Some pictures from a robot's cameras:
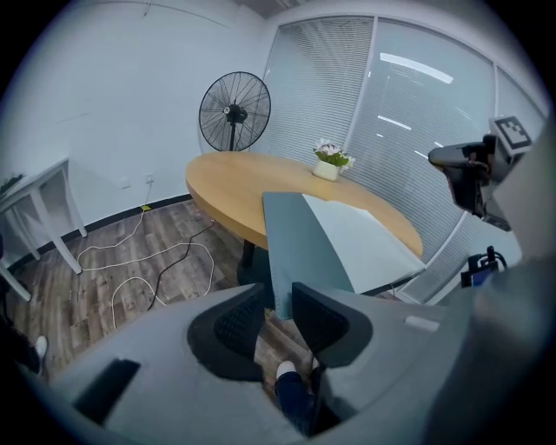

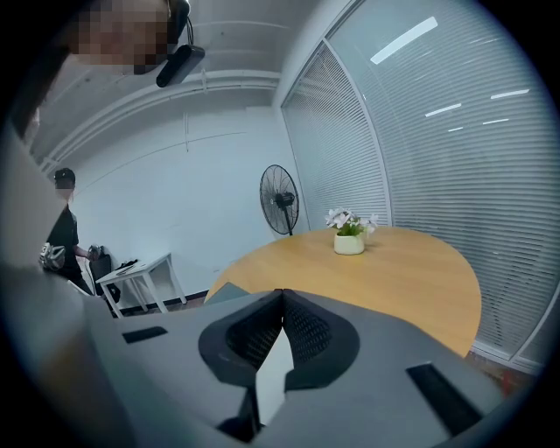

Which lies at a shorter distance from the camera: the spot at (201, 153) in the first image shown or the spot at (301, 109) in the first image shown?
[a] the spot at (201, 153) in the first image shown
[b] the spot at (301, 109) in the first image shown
[b]
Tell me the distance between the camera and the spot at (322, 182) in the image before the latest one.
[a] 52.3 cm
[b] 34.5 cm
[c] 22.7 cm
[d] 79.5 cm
[a]
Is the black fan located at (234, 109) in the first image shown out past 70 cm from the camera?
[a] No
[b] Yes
[b]
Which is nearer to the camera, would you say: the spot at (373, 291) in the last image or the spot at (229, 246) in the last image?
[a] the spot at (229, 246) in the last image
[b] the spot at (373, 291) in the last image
[b]
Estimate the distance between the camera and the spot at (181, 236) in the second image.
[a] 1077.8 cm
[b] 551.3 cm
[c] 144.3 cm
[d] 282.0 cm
[c]
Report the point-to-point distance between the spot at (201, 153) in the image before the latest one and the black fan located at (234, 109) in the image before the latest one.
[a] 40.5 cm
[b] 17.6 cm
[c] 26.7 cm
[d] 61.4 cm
[d]
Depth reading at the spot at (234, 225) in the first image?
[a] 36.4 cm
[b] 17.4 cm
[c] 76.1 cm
[b]
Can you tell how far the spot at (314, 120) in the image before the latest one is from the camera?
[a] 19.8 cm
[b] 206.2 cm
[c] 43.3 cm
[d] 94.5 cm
[d]
